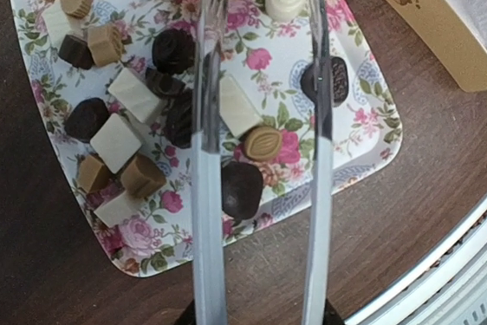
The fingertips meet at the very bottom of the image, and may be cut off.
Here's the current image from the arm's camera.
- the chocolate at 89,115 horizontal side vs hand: left
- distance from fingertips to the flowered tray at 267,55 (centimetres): 14
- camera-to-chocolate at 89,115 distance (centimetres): 16
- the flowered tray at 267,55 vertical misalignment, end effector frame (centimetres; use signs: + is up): 8
